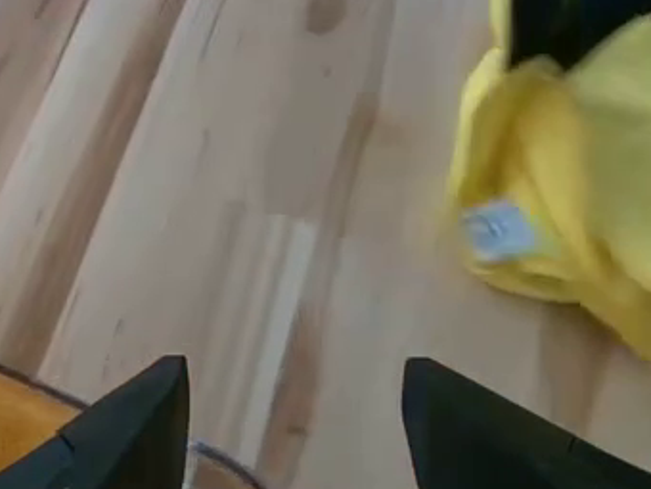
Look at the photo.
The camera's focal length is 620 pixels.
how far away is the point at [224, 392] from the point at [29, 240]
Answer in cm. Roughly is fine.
10 cm
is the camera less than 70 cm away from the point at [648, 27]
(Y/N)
Y
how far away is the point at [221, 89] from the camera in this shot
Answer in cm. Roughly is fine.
28 cm
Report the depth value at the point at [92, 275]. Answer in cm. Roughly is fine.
24 cm
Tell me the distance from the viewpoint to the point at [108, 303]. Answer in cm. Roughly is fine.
24 cm
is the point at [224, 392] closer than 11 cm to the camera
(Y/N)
N
